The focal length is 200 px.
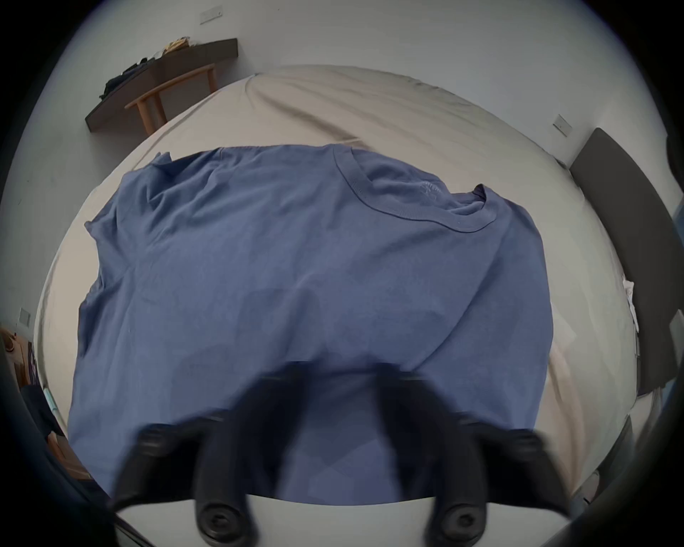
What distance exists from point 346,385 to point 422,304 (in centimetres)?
8.0

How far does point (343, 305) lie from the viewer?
0.450 ft

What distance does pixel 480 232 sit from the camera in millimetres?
183

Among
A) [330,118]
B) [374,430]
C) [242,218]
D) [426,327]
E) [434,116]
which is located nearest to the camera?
[374,430]

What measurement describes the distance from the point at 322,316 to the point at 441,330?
9.0 centimetres

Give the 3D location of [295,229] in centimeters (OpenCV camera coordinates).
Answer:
(-3.8, -3.7, 16.1)

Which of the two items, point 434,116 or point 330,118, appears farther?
point 434,116

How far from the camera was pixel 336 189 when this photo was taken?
18.2cm

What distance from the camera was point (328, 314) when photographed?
134 mm

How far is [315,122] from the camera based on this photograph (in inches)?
9.55

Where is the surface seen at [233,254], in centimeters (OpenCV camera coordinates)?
(-8.7, -1.6, 14.8)

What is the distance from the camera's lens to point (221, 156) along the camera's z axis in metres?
0.192

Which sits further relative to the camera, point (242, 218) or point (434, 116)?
point (434, 116)

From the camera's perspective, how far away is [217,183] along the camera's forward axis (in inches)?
6.88

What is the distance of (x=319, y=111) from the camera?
0.269 metres

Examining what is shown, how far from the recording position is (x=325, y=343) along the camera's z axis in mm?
126

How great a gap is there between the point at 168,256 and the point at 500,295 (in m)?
0.318

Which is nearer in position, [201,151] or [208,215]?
[208,215]

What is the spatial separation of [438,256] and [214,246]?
19.2 cm

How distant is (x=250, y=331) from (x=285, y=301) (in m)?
0.031

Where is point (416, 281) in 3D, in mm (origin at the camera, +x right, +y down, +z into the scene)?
(58, 5, 151)

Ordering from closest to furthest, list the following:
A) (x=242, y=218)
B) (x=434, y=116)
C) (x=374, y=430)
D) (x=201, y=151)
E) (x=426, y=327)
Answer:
(x=374, y=430) → (x=426, y=327) → (x=242, y=218) → (x=201, y=151) → (x=434, y=116)

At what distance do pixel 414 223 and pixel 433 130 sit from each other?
26.7cm
